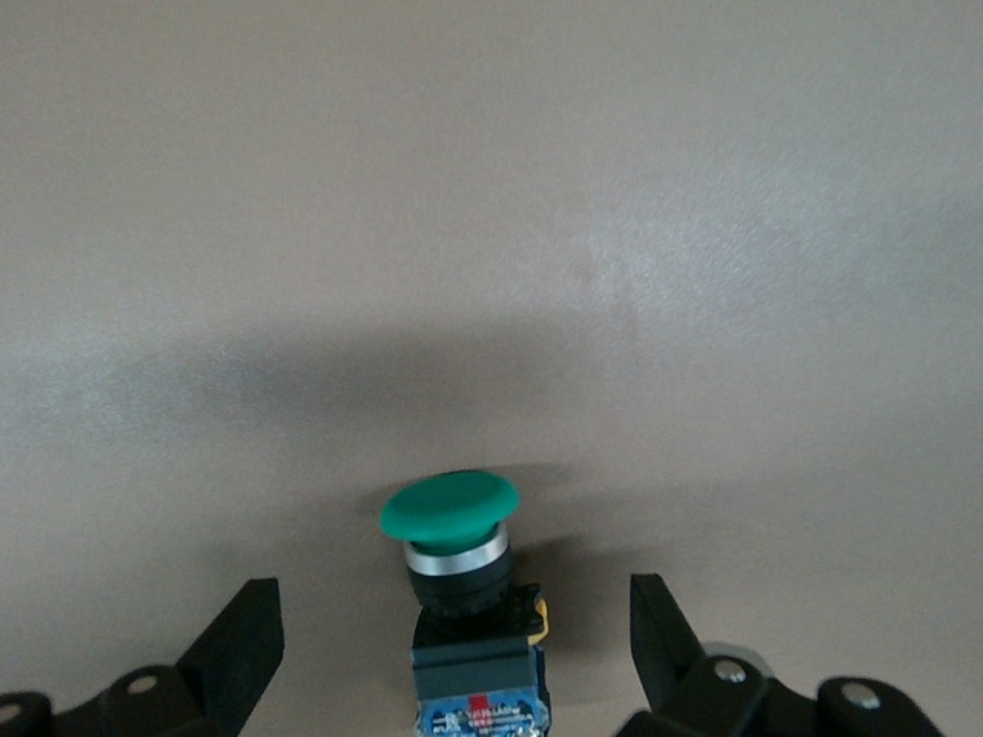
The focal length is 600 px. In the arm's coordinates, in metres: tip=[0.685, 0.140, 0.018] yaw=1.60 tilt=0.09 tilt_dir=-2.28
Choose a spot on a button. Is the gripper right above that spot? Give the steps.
Button: pixel (449, 516)
Spot straight below the gripper: (456, 587)
Offset right in the image: about -0.002 m
Offset up in the image: about 0.020 m
Image right, in the arm's axes = (cos(yaw), sin(yaw)) = (cos(1.60), sin(1.60)) = (-0.029, 1.000)
Image up, in the arm's axes = (-sin(yaw), cos(yaw)) = (-1.000, -0.029)
Move = offset right * image right + offset up * image up = -0.002 * (-0.029, 1.000) + 0.020 * (-1.000, -0.029) = (-0.020, -0.003) m
Target = tip + move = (0.685, 0.140) + (-0.020, -0.003) = (0.665, 0.137) m
Distance to move = sqrt((-0.020)^2 + (-0.003)^2) = 0.02022 m
Lined up (within 0.02 m)? 0.02022 >= 0.02, so no
